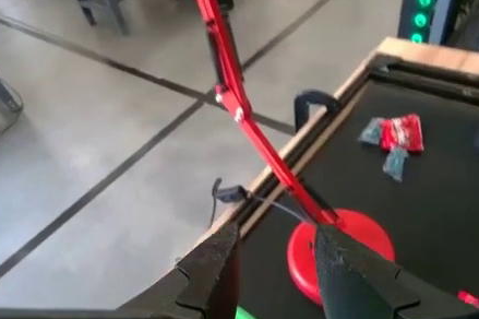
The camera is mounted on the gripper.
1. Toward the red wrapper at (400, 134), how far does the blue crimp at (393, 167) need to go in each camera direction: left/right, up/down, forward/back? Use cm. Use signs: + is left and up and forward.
[-2.7, +6.0, +3.3]
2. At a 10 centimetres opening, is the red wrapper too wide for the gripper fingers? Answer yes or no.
no
